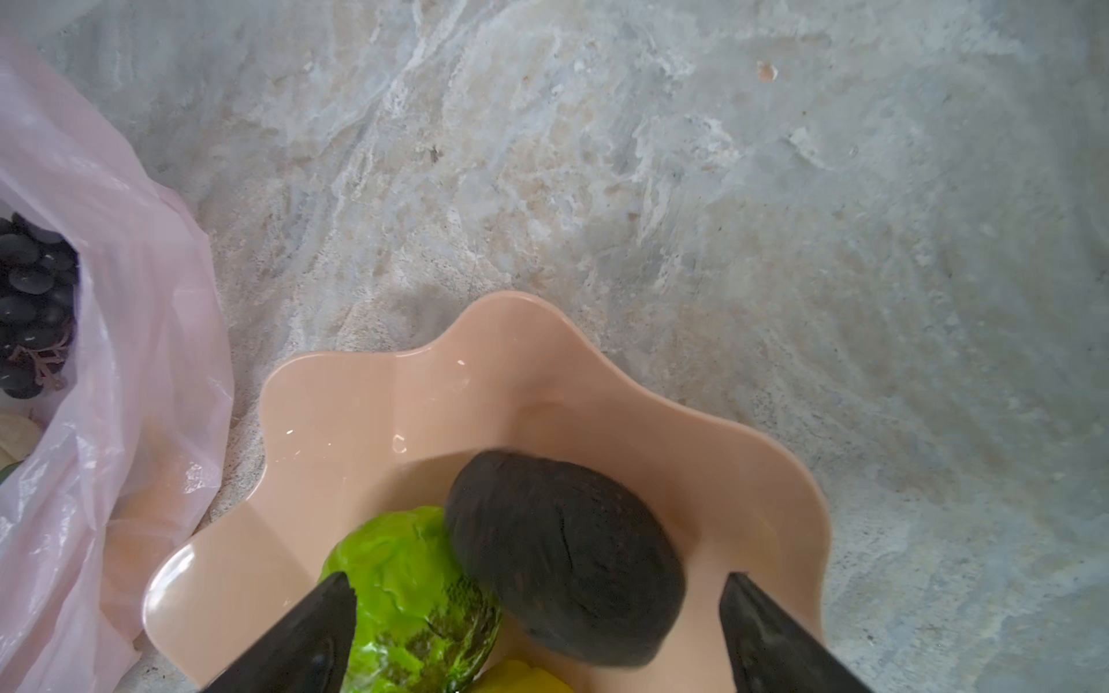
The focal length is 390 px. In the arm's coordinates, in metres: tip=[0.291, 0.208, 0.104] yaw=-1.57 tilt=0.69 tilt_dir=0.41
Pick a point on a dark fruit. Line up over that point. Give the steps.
Dark fruit: pixel (565, 557)
Where the gripper would land: (566, 551)
Error right in the image ~ 0.000 m
Error up in the image ~ -0.002 m
Image right, in the arm's axes = (cos(yaw), sin(yaw)) = (cos(-1.57), sin(-1.57)) = (0.001, -1.000)
Image up, in the arm's axes = (-sin(yaw), cos(yaw)) = (1.000, 0.001)
Move = error right * image right + error up * image up = 0.000 * (0.001, -1.000) + (-0.002) * (1.000, 0.001) = (-0.002, 0.000) m
New position = tip + move = (0.291, 0.208) + (-0.002, 0.000) = (0.289, 0.208) m
Length of the move = sqrt((-0.002)**2 + 0.000**2) = 0.002 m
Lined up before the move (within 0.02 m)? 0.002 < 0.02, so yes
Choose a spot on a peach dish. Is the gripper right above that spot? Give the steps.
Peach dish: pixel (371, 431)
Where the gripper would land: (566, 551)
Error right in the image ~ -0.093 m
Error up in the image ~ 0.038 m
Image right, in the arm's axes = (cos(yaw), sin(yaw)) = (cos(-1.57), sin(-1.57)) = (0.001, -1.000)
Image up, in the arm's axes = (-sin(yaw), cos(yaw)) = (1.000, 0.001)
Move = error right * image right + error up * image up = -0.093 * (0.001, -1.000) + 0.038 * (1.000, 0.001) = (0.038, 0.093) m
New position = tip + move = (0.291, 0.208) + (0.038, 0.093) = (0.329, 0.301) m
Length of the move = sqrt(0.038**2 + 0.093**2) = 0.100 m
Lined up (within 0.02 m)? 0.100 >= 0.02, so no
